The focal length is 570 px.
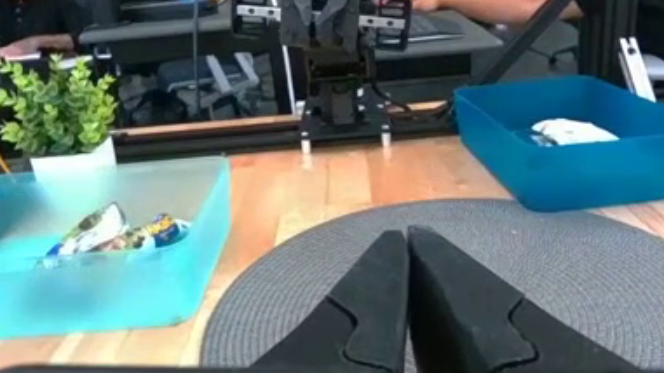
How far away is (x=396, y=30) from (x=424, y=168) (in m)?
0.166

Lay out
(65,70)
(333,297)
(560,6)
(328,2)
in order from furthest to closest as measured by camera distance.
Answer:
(560,6), (65,70), (328,2), (333,297)

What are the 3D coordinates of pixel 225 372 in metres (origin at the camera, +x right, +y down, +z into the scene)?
(-0.007, 0.012, 0.037)

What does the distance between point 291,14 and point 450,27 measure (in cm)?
72.2

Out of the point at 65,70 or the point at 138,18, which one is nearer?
the point at 65,70

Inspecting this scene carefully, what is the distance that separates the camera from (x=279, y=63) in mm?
1067

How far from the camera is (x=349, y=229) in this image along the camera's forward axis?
1.762 feet

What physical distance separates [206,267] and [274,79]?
2.245ft

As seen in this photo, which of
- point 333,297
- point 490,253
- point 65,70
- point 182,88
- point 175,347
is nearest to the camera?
point 333,297

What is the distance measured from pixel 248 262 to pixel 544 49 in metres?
0.541

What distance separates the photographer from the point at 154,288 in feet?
1.357

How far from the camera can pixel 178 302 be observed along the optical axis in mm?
421

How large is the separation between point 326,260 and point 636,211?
0.290 m

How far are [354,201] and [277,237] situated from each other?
101 millimetres

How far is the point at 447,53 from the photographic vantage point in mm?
1040

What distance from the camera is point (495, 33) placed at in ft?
3.670

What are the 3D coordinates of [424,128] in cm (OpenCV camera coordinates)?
(12.7, -8.0, 76.8)

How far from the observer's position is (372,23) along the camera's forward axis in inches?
23.42

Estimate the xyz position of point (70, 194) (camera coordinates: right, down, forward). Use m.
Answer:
(-0.265, 0.008, 0.580)

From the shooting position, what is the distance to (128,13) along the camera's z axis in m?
1.134

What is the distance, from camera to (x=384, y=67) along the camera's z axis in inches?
41.58

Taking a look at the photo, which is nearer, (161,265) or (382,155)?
(161,265)

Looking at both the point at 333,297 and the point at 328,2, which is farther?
the point at 328,2
